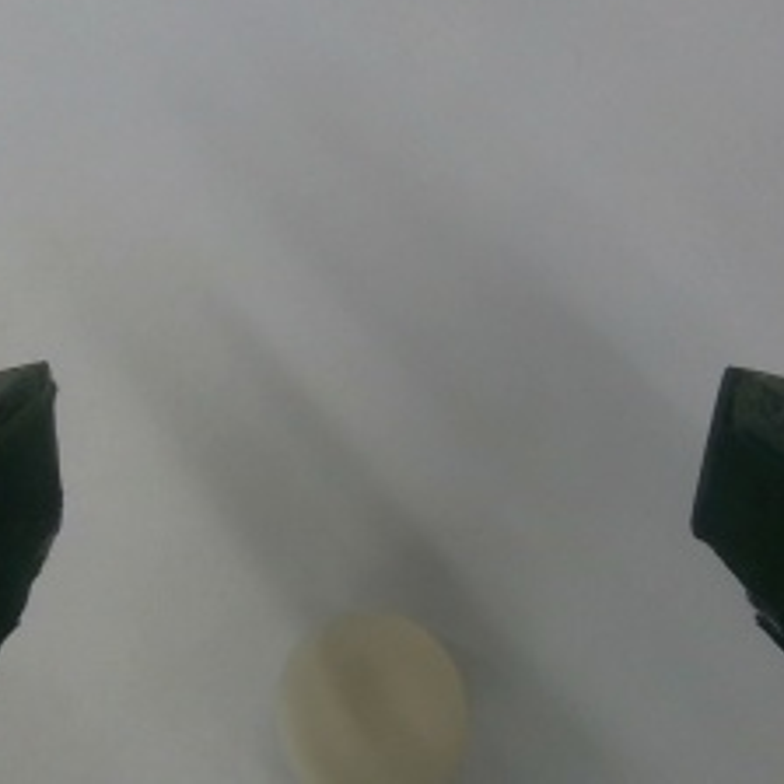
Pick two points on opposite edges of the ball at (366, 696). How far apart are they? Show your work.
Actual span ~ 3.7 cm
Opposite edges: (281, 696), (467, 696)
Span in the image = 467 - 281 = 186 px
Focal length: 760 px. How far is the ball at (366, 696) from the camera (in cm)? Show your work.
Distance = focal length * actual span / span in the image = 760 * 3.7 / 186 = 15.1 cm
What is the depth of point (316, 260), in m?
0.21
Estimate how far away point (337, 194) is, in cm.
22.2
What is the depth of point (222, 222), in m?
0.22
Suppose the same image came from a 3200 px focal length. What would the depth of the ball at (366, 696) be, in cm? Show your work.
Distance = focal length * actual span / span in the image = 3200 * 3.7 / 186 = 63.7 cm
